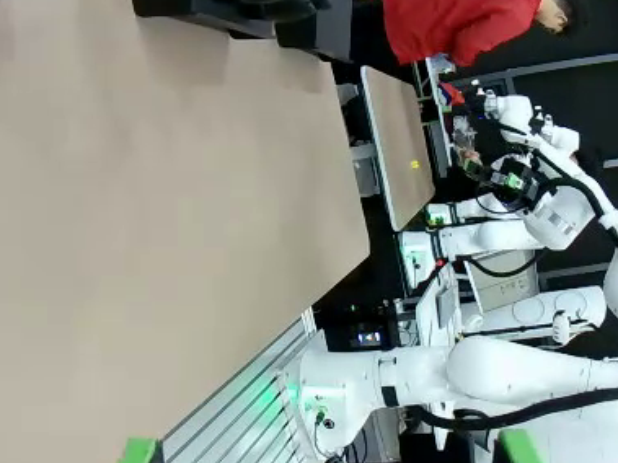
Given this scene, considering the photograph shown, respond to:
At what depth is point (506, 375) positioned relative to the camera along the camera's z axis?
0.92 meters

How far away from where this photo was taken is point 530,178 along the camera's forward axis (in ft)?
3.72

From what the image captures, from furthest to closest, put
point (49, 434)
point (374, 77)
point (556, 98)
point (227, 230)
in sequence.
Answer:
point (556, 98)
point (374, 77)
point (227, 230)
point (49, 434)

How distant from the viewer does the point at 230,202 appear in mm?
687

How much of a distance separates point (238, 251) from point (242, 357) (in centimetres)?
12.4

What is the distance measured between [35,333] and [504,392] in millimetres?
774

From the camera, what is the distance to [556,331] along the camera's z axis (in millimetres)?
3042

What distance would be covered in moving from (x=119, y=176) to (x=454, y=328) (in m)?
2.57

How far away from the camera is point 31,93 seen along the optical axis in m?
0.41

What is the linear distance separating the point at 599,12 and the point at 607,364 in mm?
4411

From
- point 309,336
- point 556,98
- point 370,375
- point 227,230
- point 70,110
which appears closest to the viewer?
point 70,110

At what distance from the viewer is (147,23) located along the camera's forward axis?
574 millimetres

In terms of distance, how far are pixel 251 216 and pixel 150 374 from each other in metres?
0.29

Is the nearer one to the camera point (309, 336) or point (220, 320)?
point (220, 320)

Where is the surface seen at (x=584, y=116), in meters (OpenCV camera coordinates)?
(2.307, -1.010, 4.572)

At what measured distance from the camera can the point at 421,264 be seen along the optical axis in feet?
7.31

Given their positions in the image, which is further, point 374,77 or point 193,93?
point 374,77

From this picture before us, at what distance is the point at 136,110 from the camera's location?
0.54 m

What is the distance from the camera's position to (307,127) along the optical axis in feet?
3.25

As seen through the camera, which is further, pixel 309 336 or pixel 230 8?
pixel 309 336

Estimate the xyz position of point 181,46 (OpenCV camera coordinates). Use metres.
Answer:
(-0.142, -0.208, 0.631)

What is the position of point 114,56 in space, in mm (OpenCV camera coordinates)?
(-178, -163, 511)

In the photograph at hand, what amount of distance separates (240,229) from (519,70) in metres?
4.62
